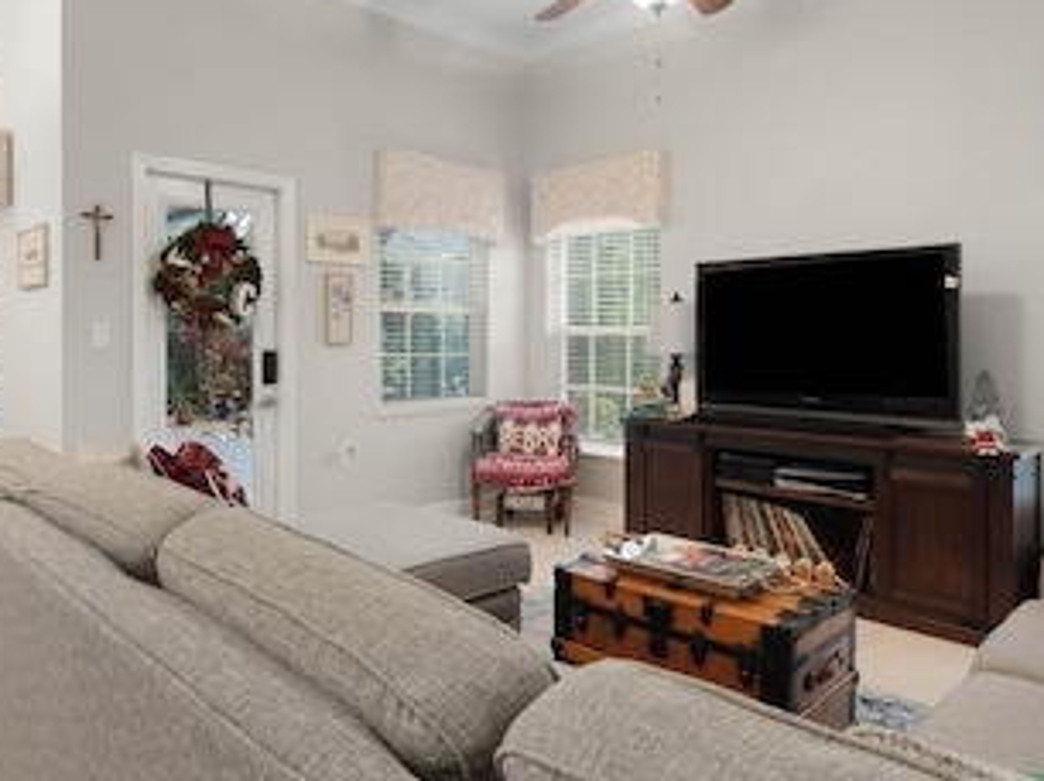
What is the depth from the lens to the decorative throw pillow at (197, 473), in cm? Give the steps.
Edge pixels: (146, 455), (247, 499)
Actual size across the line of sight ≈ 33.8 cm
Apparent size = √((247 - 146)² + (499 - 455)²) = 110 px
Focal length ≈ 840 px
Depth = focal length × actual size / apparent size = 840 × 33.8 / 110 = 258.1 cm
